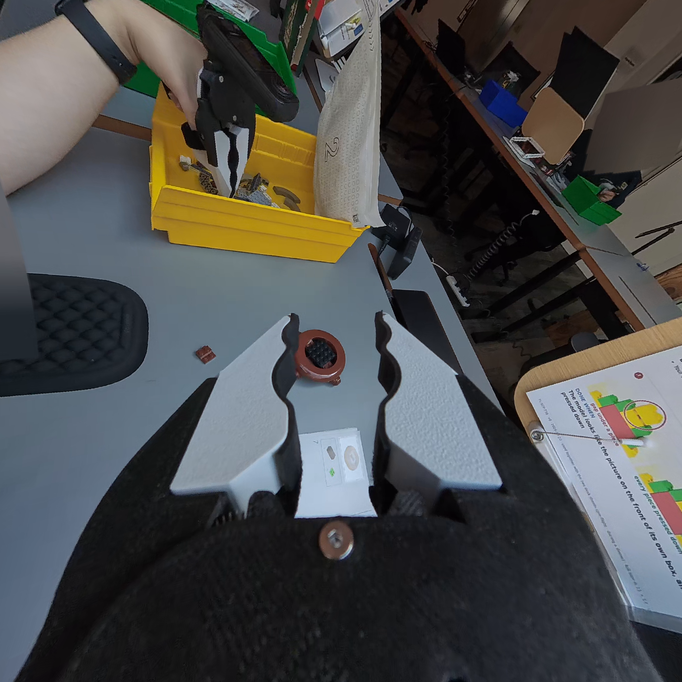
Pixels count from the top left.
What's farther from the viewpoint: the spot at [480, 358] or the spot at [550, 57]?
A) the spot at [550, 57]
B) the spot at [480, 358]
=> A) the spot at [550, 57]
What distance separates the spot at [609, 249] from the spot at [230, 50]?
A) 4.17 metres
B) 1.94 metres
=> B) 1.94 metres
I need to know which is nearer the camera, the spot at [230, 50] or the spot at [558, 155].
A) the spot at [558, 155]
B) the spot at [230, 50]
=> B) the spot at [230, 50]
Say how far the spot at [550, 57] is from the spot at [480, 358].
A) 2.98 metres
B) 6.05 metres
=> B) 6.05 metres
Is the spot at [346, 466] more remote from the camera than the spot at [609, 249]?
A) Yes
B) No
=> B) No
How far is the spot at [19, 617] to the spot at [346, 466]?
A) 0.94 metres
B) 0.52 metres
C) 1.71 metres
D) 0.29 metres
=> D) 0.29 metres
